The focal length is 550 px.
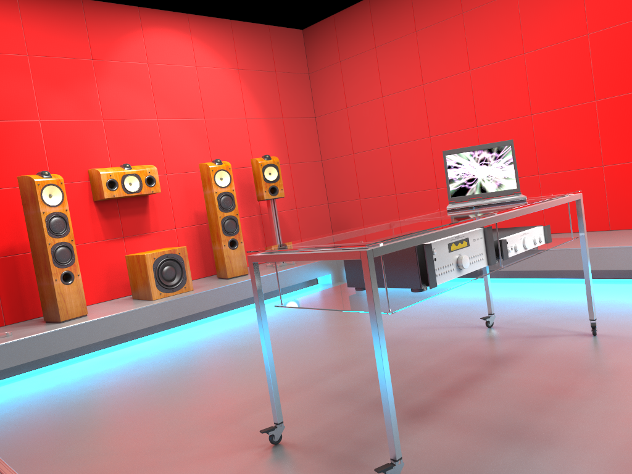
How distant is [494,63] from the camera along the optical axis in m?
4.68

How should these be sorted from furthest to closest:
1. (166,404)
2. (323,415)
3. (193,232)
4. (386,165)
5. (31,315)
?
(386,165)
(193,232)
(31,315)
(166,404)
(323,415)

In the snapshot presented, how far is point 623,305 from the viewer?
3013 millimetres

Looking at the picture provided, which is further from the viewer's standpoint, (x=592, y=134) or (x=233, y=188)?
(x=233, y=188)

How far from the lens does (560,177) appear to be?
175 inches

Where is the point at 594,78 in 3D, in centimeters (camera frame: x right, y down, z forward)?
(211, -120, 414)

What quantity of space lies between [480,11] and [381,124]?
56.1 inches

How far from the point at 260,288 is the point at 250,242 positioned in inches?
146

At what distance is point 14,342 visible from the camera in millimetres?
3338

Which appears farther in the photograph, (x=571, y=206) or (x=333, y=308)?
(x=571, y=206)

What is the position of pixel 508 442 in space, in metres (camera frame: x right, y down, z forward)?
(0.60, 0.64, 1.70)

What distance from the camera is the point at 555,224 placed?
4524 mm

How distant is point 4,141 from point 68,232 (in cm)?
93

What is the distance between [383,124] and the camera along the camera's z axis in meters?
5.62

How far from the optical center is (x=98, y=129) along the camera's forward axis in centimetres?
456

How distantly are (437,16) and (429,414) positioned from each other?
4.07 m

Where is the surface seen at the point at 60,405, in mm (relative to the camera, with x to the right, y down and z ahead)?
(-1278, 846, 2742)

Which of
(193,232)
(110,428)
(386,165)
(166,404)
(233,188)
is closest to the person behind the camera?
(110,428)

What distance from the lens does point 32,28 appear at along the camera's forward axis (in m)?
4.25

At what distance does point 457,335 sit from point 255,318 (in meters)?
1.74

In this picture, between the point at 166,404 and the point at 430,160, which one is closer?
the point at 166,404

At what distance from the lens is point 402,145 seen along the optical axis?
549 cm

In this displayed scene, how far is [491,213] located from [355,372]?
104cm
